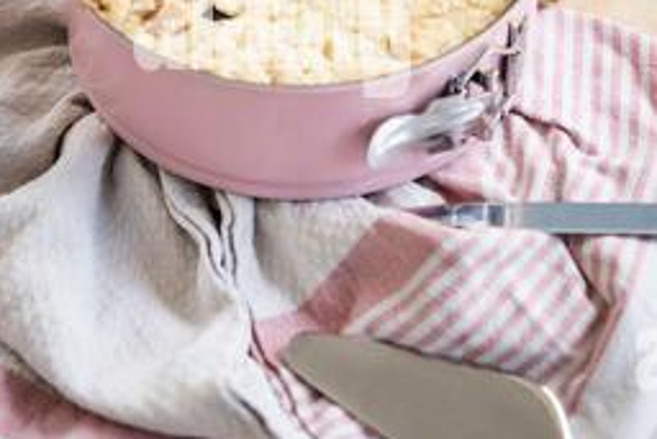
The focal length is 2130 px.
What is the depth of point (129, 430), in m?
0.781
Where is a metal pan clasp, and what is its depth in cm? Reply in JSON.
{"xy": [458, 106], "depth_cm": 80.5}
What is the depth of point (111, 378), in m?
0.792
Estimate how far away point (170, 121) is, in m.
0.816
